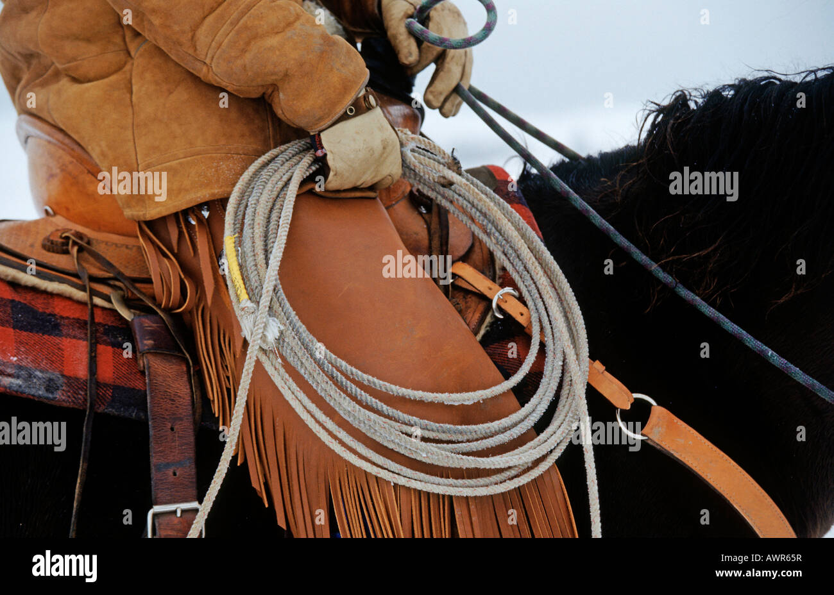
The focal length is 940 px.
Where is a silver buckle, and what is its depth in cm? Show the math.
Location: (172, 509)
Edge pixels: (147, 517), (199, 508)
Size in the image = √((199 - 147)² + (517 - 508)²) = 53 px
Actual size ≈ 6.3 cm
Distance from the camera = focal length · actual size / size in the image = 940 · 6.3 / 53 = 111.7 cm
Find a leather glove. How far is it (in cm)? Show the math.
Location: (360, 147)
Edge pixels: (356, 188), (366, 88)
Size in the image = √((366 - 356)² + (188 - 88)²) = 100 px
Actual size ≈ 12.3 cm
Distance from the camera = focal length · actual size / size in the image = 940 · 12.3 / 100 = 115.6 cm
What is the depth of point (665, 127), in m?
1.25
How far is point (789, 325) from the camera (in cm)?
122.1
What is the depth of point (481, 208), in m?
1.23
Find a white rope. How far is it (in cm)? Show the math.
Location: (339, 377)
Edge pixels: (225, 227), (592, 453)
Size in the image = √((592 - 225)² + (453 - 227)²) = 431 px
Actual size ≈ 52.0 cm
Distance from the camera = focal length · actual size / size in the image = 940 · 52.0 / 431 = 113.4 cm
